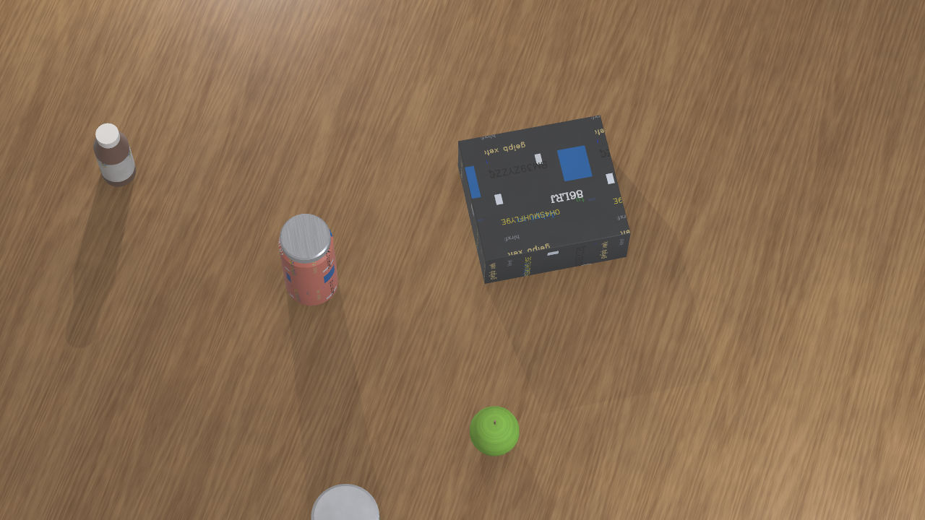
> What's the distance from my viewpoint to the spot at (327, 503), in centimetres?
285 cm
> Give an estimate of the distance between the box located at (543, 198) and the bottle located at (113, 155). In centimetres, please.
56 cm
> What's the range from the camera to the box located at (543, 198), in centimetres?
296 cm
